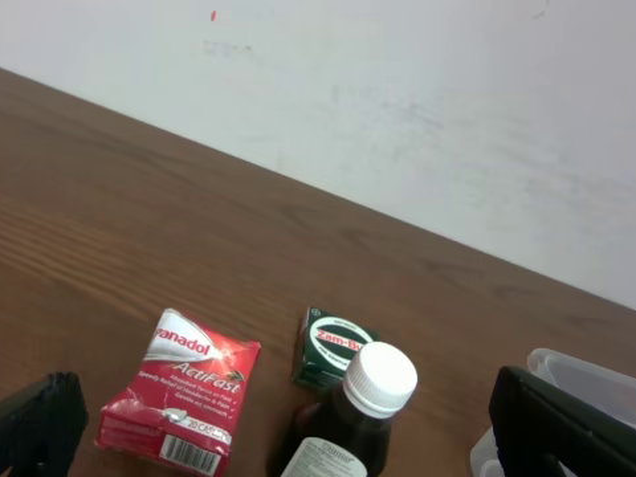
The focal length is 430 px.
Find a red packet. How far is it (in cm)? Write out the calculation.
Position in the image: (187, 390)
Edge pixels: (134, 377), (242, 408)
Size in pixels = sqrt((242 - 134)**2 + (408 - 377)**2) = 112 px
Actual size ~ 6.3 cm
Depth = focal length * actual size / size in pixels = 430 * 6.3 / 112 = 24.2 cm
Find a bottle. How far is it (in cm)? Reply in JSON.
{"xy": [361, 411], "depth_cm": 19.5}
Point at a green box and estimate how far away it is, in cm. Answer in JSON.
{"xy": [334, 347], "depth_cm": 32.6}
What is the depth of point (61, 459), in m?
0.09
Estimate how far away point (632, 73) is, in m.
0.50
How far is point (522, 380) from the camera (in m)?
0.08
